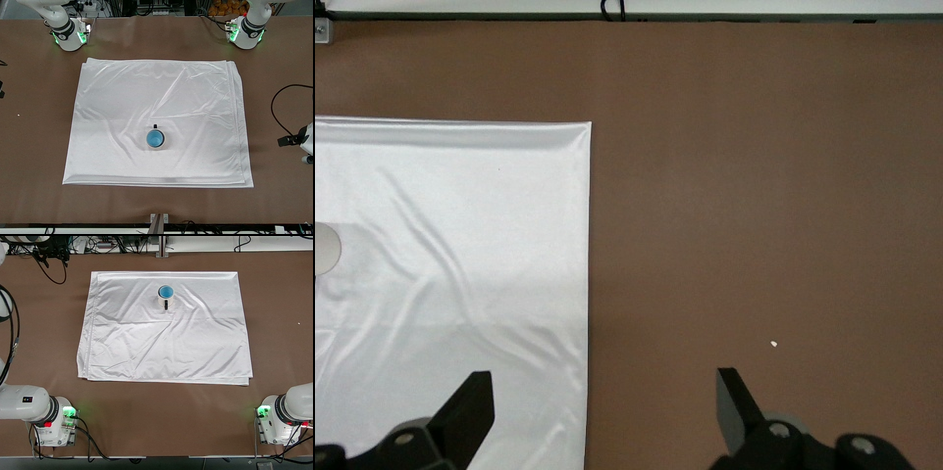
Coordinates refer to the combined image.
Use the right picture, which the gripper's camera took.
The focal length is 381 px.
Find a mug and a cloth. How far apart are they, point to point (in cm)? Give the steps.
Mug: at (322, 249), depth ≈ 59.5 cm
Cloth: at (453, 225), depth ≈ 60.9 cm
Difference across the image ≈ 20.4 cm
Depth difference = 60.9 − 59.5 = 1.4 cm
Total distance = √(difference across the image² + depth difference²) = √(20.4² + 1.4²) = 20.4 cm
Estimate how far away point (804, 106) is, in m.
0.607
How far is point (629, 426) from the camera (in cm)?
61.1
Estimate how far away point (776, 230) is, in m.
0.608
